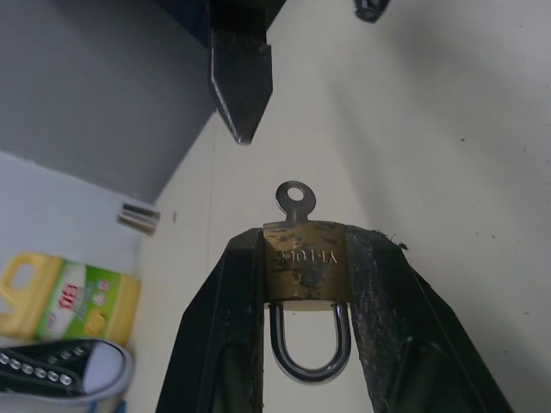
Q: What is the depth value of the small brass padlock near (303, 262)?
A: 3.4 in
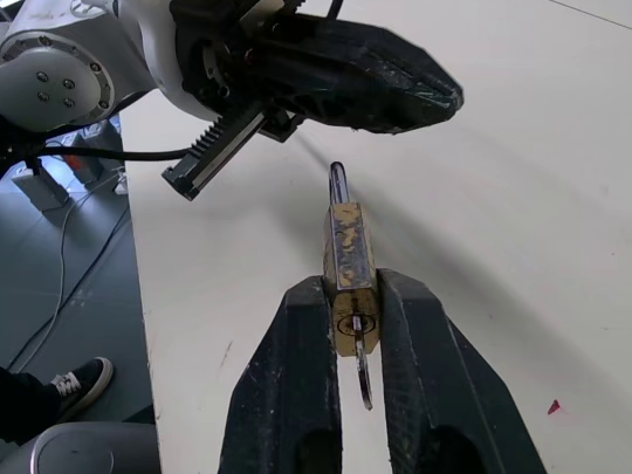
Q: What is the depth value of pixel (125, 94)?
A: 9.2 in
